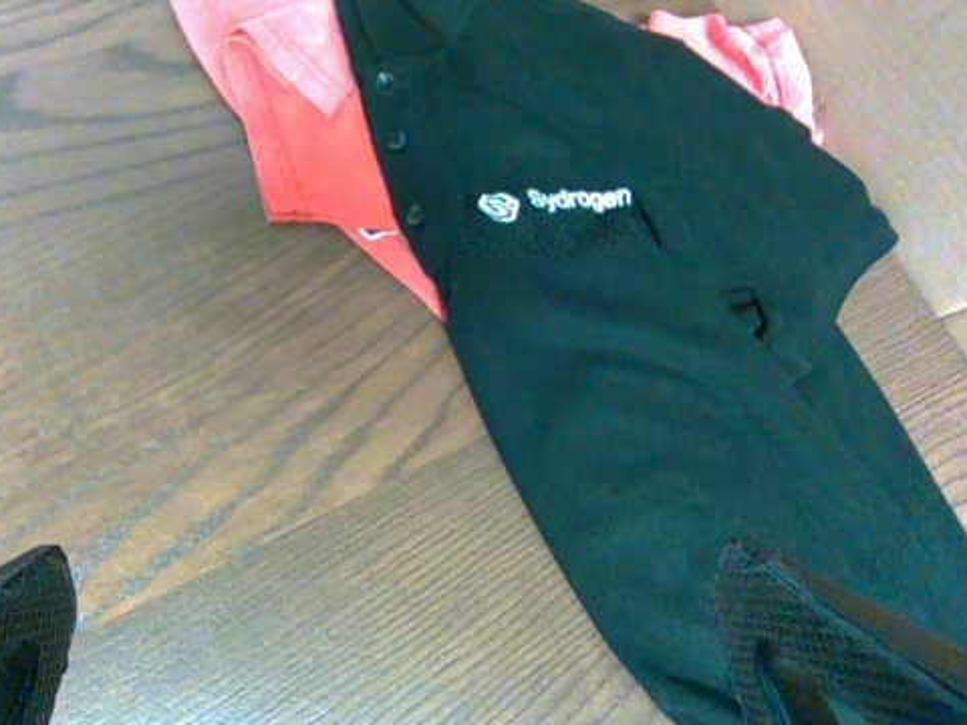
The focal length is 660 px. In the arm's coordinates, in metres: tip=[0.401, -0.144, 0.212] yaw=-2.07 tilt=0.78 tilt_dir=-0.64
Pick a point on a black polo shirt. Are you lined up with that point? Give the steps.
Black polo shirt: at (645, 238)
Going straight down, the gripper lands at: (319, 594)
Gap right in the picture ≈ 0.168 m
Gap up in the picture ≈ 0.185 m
Picture right, in the arm's axes = (cos(yaw), sin(yaw)) = (cos(-2.07), sin(-2.07)) = (-0.479, -0.878)
Picture up, in the arm's axes = (-sin(yaw), cos(yaw)) = (0.878, -0.479)
Move = gap right × picture right + gap up × picture up = 0.168 × (-0.479, -0.878) + 0.185 × (0.878, -0.479) = (0.082, -0.236) m
Target = tip + move = (0.401, -0.144) + (0.082, -0.236) = (0.483, -0.380) m
Distance to move = √(0.082² + (-0.236)²) = 0.250 m
Lined up (within 0.02 m)? 0.250 ≥ 0.02, so no
